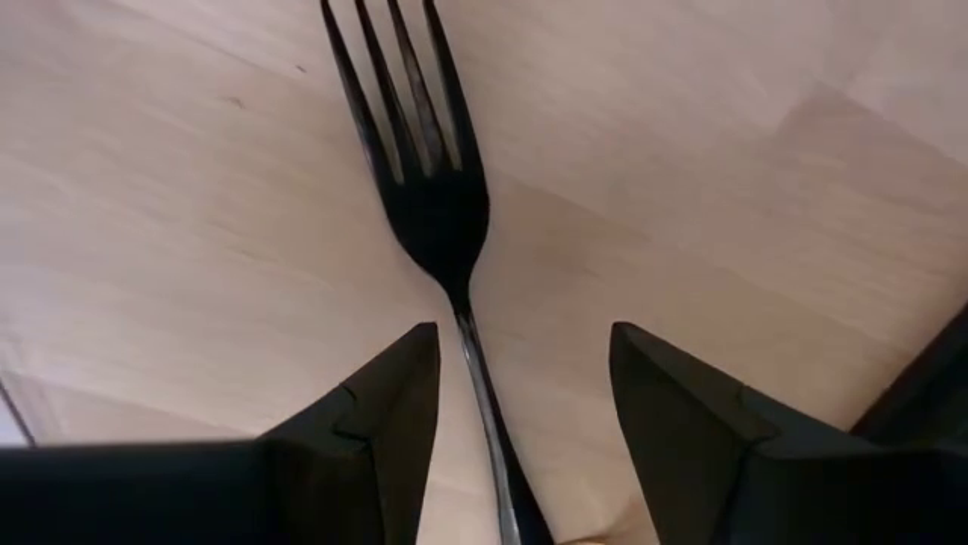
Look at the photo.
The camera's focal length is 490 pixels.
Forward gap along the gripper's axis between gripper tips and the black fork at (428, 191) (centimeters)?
About 1.5 centimeters
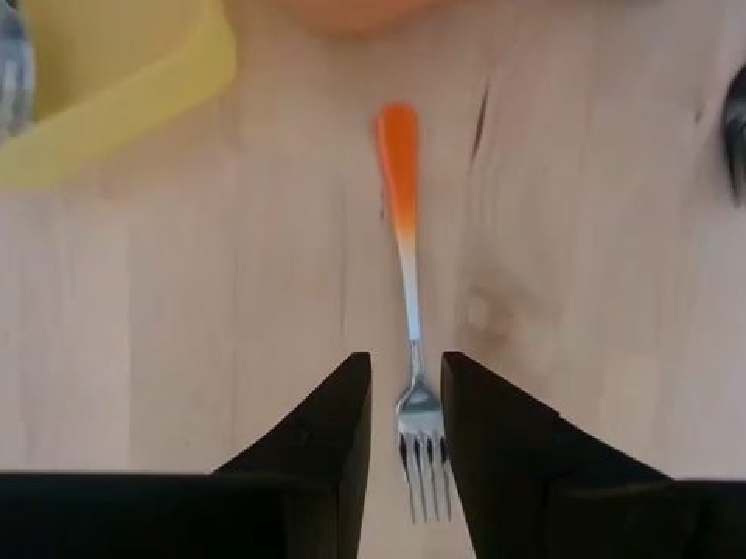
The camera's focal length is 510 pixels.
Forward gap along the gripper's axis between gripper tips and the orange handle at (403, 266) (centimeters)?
About 10.9 centimeters
